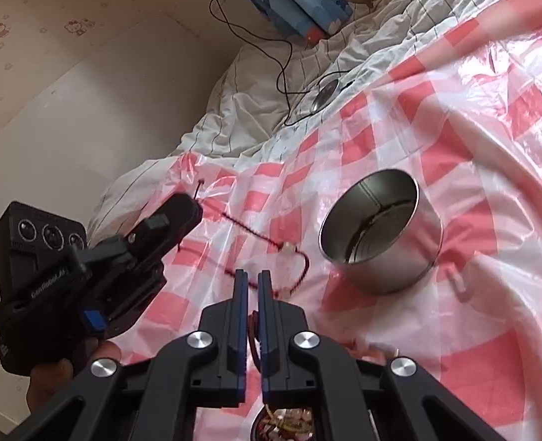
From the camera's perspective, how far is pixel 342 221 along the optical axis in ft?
0.937

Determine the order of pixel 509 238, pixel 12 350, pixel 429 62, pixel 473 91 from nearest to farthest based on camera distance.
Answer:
pixel 12 350, pixel 509 238, pixel 473 91, pixel 429 62

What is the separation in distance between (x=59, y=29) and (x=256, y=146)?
0.922m

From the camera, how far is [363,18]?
70.4cm

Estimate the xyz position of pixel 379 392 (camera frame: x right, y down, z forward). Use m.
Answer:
(0.029, 0.045, 0.068)

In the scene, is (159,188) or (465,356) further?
(159,188)

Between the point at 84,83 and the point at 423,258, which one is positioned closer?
the point at 423,258

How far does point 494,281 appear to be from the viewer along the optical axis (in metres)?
0.148

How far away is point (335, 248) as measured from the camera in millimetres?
272

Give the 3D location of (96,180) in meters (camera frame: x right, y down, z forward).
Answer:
(-0.528, -0.117, 0.822)

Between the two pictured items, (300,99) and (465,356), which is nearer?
(465,356)

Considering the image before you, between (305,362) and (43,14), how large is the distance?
1402 mm

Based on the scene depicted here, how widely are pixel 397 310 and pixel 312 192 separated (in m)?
0.218

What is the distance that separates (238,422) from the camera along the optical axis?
0.236 metres

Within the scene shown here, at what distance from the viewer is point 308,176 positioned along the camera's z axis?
43.8 centimetres

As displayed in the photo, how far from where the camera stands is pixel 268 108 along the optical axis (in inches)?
33.27

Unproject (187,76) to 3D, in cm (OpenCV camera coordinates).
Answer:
(-32.8, -57.2, 109.6)

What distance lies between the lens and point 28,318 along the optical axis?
12.5 cm

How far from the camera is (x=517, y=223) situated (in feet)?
0.503

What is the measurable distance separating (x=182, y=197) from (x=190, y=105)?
103.1 centimetres

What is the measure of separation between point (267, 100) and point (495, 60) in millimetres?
674

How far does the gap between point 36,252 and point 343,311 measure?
0.248 metres

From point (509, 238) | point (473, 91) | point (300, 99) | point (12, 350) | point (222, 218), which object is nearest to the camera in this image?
point (12, 350)
